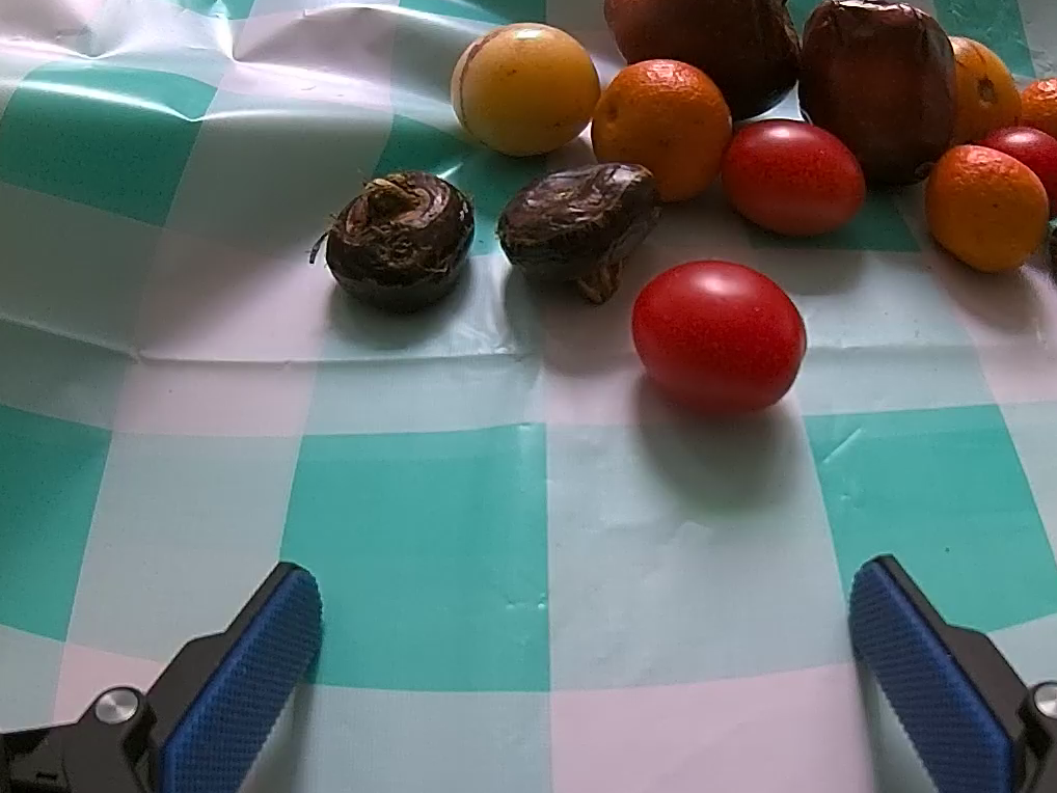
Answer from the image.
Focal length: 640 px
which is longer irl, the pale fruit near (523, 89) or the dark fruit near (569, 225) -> pale fruit
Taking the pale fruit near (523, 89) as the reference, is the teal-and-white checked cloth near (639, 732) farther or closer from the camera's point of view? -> closer
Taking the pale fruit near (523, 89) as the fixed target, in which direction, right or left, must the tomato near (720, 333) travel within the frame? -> left
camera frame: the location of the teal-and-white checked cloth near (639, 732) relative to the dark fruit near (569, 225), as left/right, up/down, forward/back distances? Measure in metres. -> 0.013 to the right, 0.095 down and 0.037 back
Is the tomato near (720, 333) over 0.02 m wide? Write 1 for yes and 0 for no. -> 1
